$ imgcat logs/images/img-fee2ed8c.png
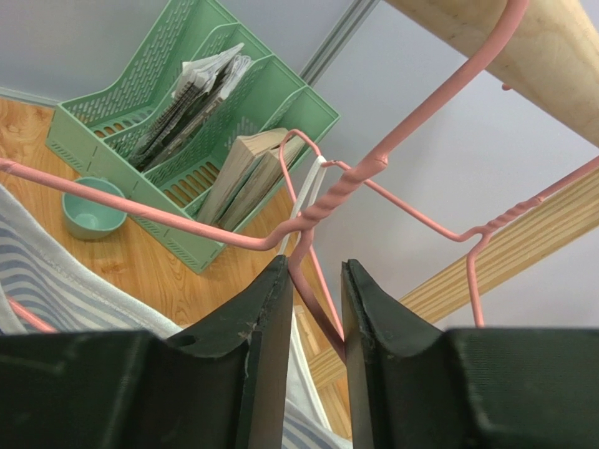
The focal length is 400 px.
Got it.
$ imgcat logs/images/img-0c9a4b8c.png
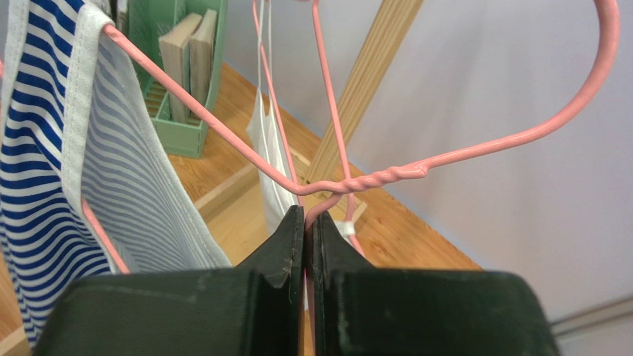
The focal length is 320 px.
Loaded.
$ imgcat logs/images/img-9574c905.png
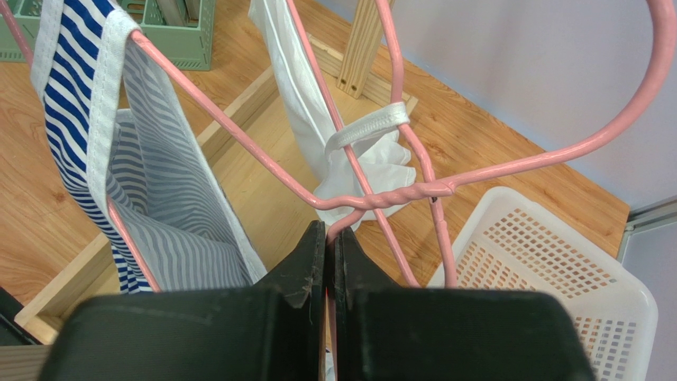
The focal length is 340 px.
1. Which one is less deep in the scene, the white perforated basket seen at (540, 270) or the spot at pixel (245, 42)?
white perforated basket seen at (540, 270)
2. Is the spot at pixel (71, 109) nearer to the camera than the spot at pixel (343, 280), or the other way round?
spot at pixel (343, 280)
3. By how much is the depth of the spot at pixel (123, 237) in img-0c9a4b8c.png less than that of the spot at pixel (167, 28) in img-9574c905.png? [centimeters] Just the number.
32.4
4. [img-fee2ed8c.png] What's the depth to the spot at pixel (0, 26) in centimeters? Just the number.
65.5
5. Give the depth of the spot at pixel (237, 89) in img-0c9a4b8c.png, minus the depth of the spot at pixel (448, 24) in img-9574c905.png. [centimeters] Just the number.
26.3
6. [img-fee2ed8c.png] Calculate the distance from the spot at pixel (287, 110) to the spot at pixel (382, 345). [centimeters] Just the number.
71.7
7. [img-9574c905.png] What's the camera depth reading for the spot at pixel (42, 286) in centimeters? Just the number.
42.6
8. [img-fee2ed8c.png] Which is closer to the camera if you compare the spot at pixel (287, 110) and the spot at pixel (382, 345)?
spot at pixel (382, 345)
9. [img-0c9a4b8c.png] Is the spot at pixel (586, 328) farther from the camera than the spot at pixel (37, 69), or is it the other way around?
spot at pixel (586, 328)
